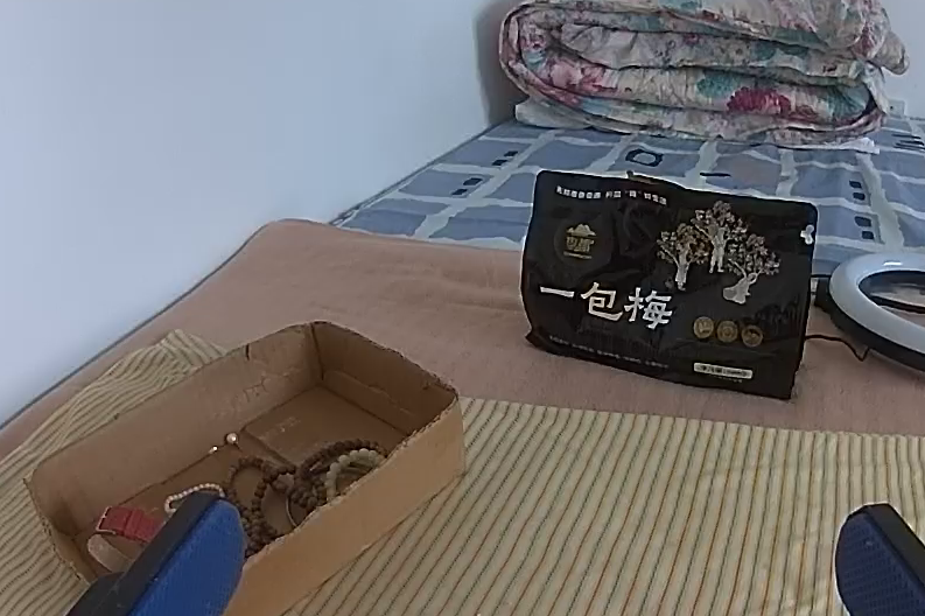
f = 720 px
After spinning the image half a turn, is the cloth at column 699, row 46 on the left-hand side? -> Yes
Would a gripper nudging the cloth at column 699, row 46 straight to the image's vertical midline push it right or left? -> Left
